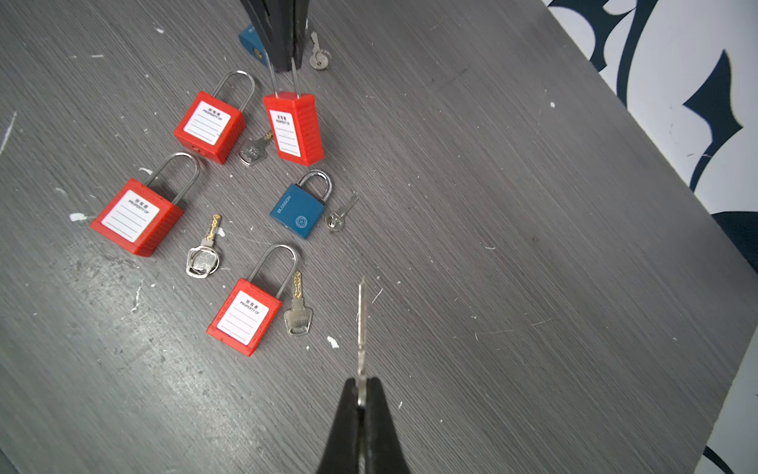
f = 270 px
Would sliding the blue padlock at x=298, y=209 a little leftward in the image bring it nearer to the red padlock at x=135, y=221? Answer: yes
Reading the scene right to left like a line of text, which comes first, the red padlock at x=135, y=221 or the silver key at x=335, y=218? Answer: the silver key
